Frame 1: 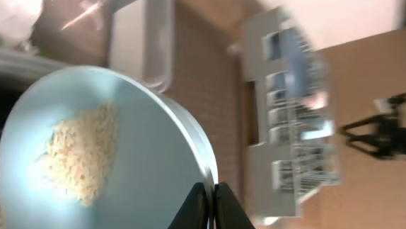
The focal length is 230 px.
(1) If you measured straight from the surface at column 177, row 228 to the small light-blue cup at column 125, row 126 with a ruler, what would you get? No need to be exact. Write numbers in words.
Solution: Nine centimetres
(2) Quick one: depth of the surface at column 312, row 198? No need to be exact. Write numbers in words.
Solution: Eighty-nine centimetres
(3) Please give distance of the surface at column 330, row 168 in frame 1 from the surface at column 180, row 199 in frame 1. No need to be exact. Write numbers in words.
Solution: Eighty-five centimetres
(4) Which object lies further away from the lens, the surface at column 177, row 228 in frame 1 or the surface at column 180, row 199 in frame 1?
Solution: The surface at column 180, row 199 in frame 1
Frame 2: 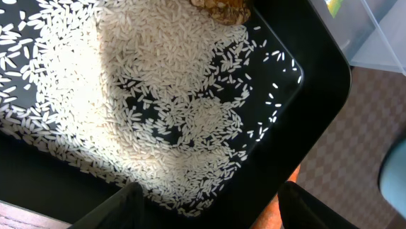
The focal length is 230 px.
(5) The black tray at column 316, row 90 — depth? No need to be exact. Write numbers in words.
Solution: Nineteen centimetres
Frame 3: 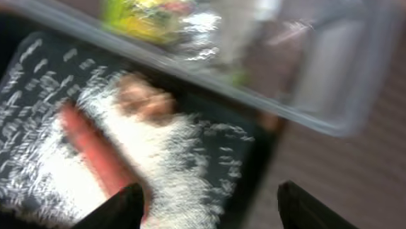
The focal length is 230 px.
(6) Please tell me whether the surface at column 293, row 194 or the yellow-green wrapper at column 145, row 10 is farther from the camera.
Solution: The yellow-green wrapper at column 145, row 10
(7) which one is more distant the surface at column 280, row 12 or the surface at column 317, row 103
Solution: The surface at column 280, row 12
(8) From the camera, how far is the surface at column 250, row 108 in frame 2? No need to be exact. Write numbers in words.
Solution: Nineteen centimetres
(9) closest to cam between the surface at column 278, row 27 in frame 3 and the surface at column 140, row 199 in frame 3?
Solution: The surface at column 140, row 199 in frame 3
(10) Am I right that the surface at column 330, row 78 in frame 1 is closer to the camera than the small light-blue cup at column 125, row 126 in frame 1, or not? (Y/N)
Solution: N
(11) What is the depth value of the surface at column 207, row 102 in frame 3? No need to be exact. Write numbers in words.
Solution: Twenty-five centimetres
